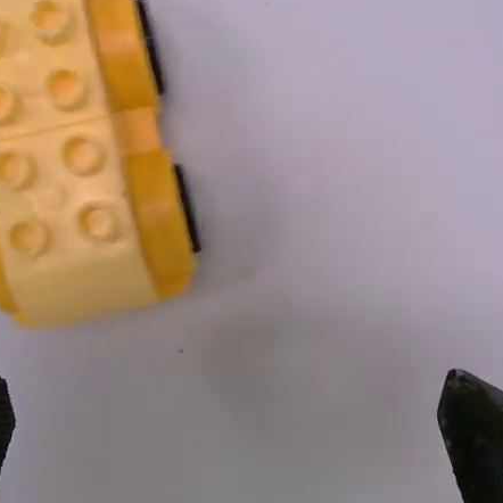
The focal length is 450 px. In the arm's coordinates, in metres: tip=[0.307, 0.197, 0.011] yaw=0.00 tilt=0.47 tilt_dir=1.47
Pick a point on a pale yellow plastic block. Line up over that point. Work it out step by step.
Pale yellow plastic block: at (18, 30)
Spot straight below the gripper: (217, 345)
Error right in the picture ≈ -0.047 m
Error up in the picture ≈ 0.083 m
Picture right, in the arm's axes = (cos(yaw), sin(yaw)) = (cos(0.00), sin(0.00)) = (1.000, 0.000)
Picture up, in the arm's axes = (-sin(yaw), cos(yaw)) = (0.000, 1.000)
Move = error right * picture right + error up * picture up = -0.047 * (1.000, 0.000) + 0.083 * (0.000, 1.000) = (-0.047, 0.083) m
Target = tip + move = (0.307, 0.197) + (-0.047, 0.083) = (0.260, 0.280) m
Distance to move = sqrt((-0.047)^2 + 0.083^2) = 0.095 m
Lined up before moving (within 0.02 m)? 0.095 >= 0.02, so no
